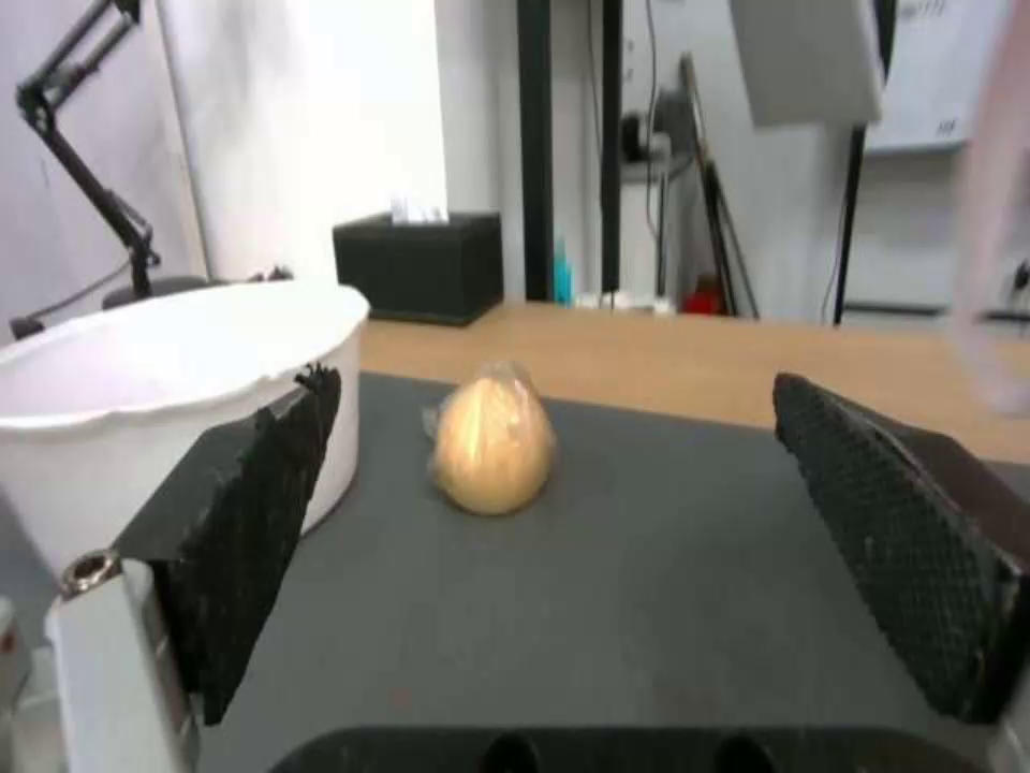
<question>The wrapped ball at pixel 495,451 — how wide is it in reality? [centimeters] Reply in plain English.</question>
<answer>The span of the wrapped ball at pixel 495,451 from edge to edge is 7.9 cm.</answer>
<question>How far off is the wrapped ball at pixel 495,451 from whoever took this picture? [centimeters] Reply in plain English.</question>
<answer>The distance between the lens and the wrapped ball at pixel 495,451 is 32.1 cm.</answer>
